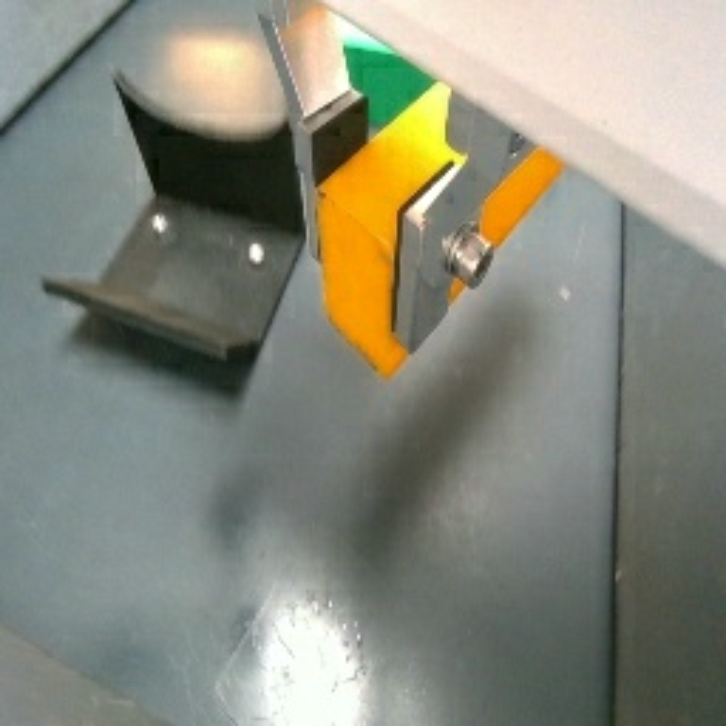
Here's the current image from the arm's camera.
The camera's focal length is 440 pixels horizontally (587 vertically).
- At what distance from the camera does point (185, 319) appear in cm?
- 25.7 cm.
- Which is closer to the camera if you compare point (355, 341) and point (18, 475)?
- Point (355, 341).
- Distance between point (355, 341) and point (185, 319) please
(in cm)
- 13.9 cm.
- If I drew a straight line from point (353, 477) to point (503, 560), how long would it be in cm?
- 8.1 cm.
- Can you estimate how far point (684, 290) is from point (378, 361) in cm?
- 19.7 cm.
